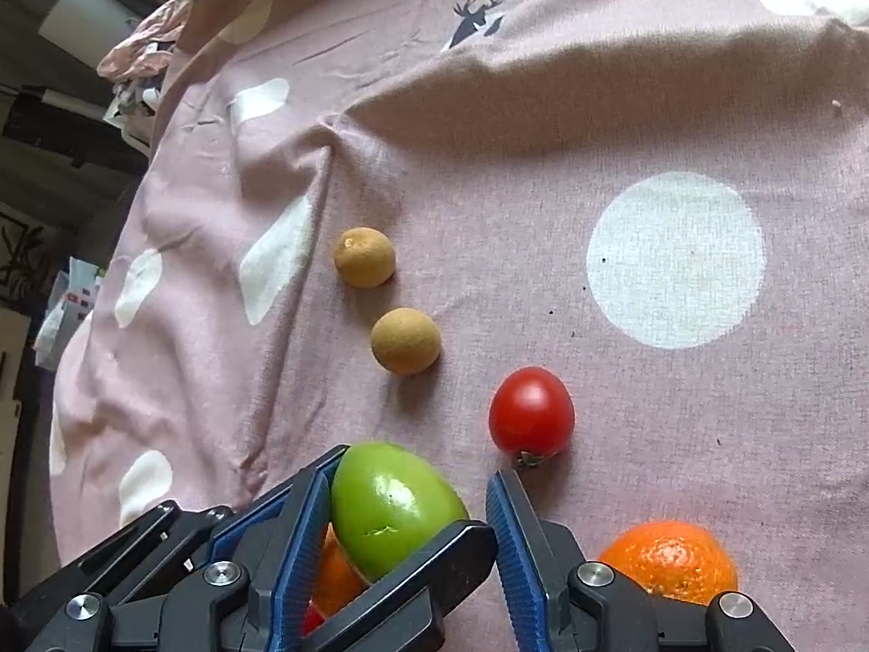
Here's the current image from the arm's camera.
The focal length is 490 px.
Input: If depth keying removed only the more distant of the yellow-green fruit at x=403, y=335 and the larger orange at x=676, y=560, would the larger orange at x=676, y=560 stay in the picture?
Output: Yes
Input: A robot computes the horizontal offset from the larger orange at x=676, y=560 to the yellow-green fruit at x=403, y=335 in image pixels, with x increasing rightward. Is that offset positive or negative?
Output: Negative
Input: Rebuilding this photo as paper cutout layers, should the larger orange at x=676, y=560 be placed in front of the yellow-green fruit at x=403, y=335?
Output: Yes
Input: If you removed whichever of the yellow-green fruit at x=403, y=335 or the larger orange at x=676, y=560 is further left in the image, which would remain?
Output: The larger orange
